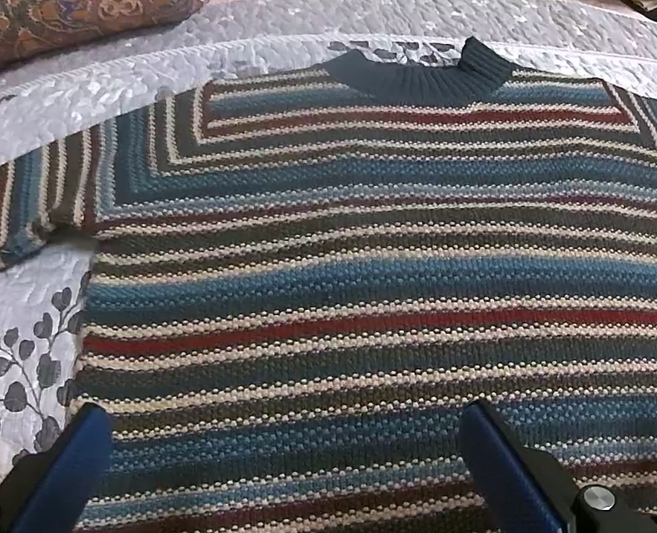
Quick one: point (649,447) or point (178,229), which is farther out from the camera?

Point (178,229).

Check: point (530,201) nearer than 20 centimeters to camera? (yes/no)

No.

Is it point (492,111) or point (243,466) that's farther from the camera?

Point (492,111).

Estimate the distance that separates point (484,195) and point (530,201).

About 3.8 centimeters.

what depth is point (471,154) at

About 35.5 centimeters.

